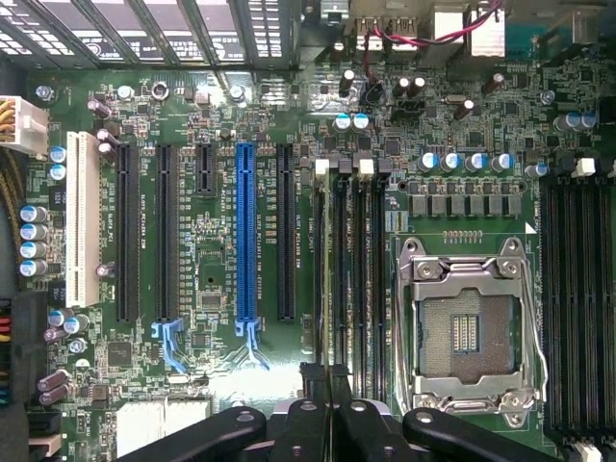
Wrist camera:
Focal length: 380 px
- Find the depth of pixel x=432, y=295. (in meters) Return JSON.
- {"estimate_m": 0.197}
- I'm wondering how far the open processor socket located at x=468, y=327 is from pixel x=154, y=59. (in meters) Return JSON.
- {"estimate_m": 0.215}
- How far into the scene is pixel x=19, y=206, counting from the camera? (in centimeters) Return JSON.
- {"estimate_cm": 19.2}
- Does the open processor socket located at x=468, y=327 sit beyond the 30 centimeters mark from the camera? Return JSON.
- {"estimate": false}
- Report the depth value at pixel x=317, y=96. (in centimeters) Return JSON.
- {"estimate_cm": 20.3}
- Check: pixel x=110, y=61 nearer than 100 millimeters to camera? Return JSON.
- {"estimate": false}
